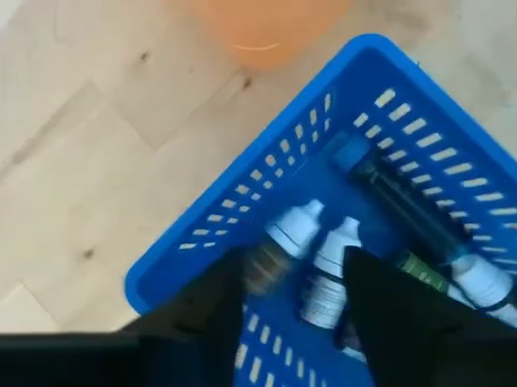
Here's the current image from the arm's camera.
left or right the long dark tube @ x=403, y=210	right
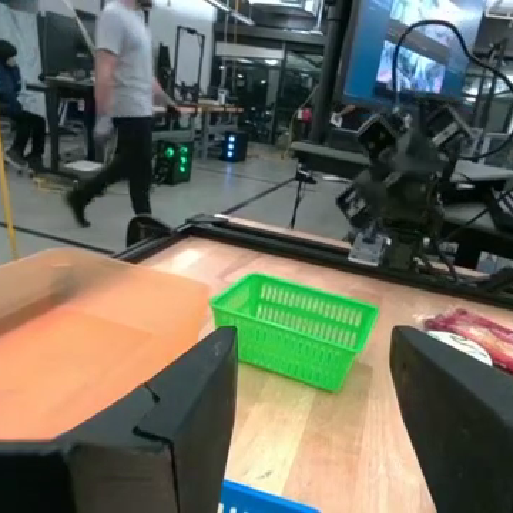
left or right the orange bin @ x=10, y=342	left
